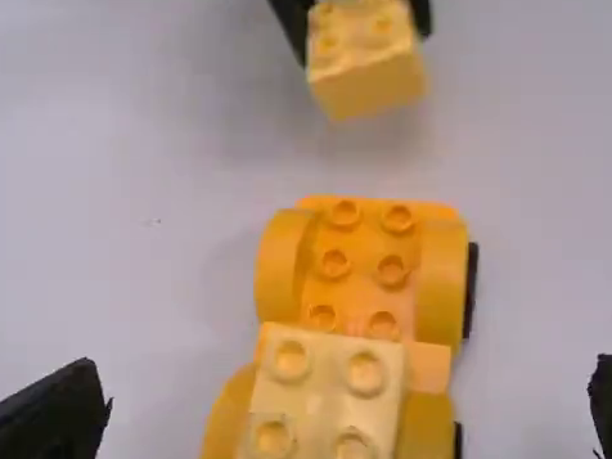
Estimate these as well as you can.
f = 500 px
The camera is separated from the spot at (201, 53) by two hundred thirty-seven millimetres.
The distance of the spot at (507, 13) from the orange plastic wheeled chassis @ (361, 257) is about one hundred forty-one millimetres.
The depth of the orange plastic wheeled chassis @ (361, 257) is one hundred forty-three millimetres.
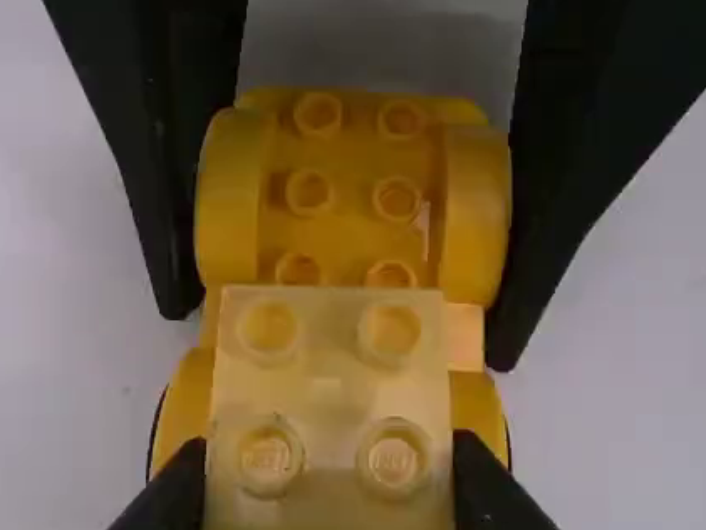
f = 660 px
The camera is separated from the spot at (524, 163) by one hundred fourteen millimetres.
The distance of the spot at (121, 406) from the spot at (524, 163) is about ninety-two millimetres.
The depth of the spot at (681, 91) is eighty-eight millimetres.
